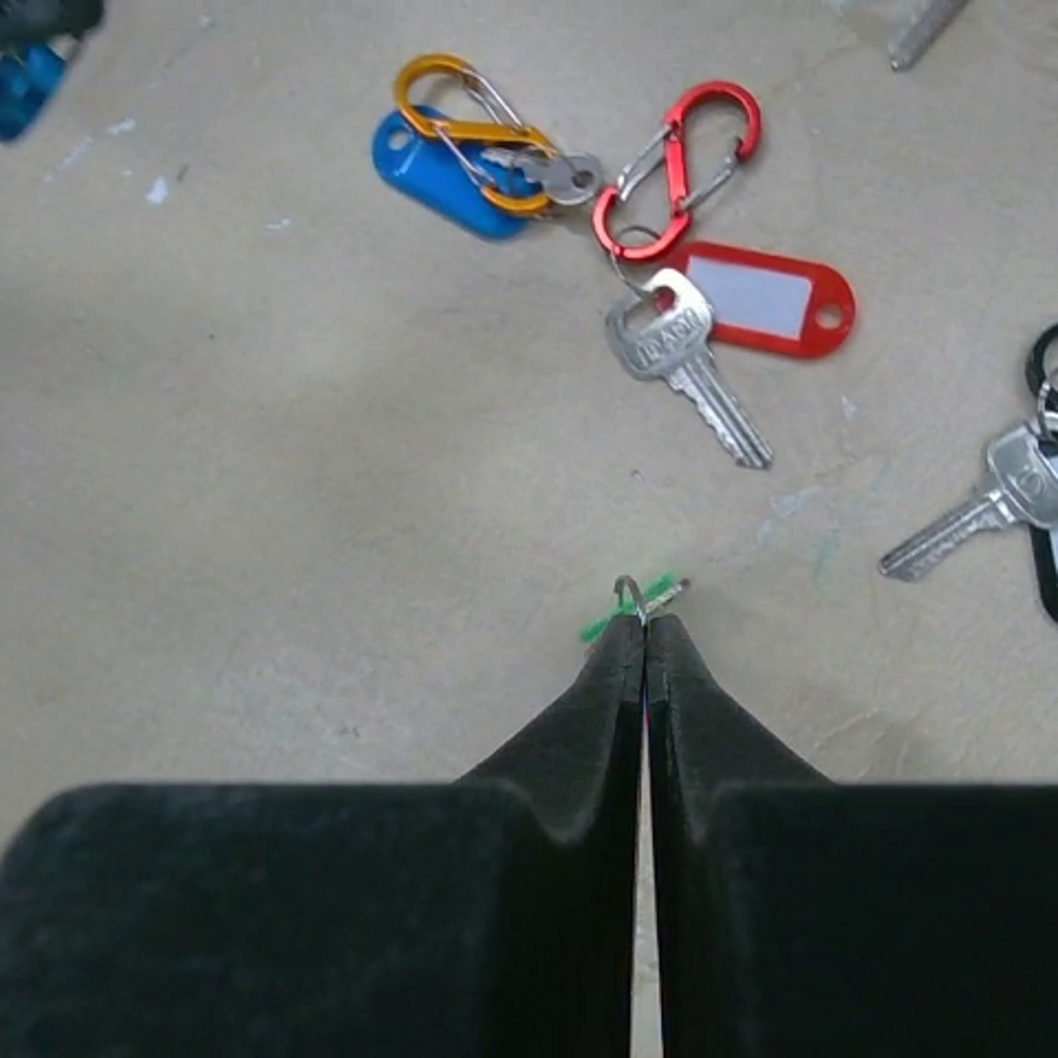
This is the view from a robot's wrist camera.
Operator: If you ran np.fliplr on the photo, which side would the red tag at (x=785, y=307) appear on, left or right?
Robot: Left
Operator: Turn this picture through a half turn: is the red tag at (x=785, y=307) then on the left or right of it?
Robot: Left
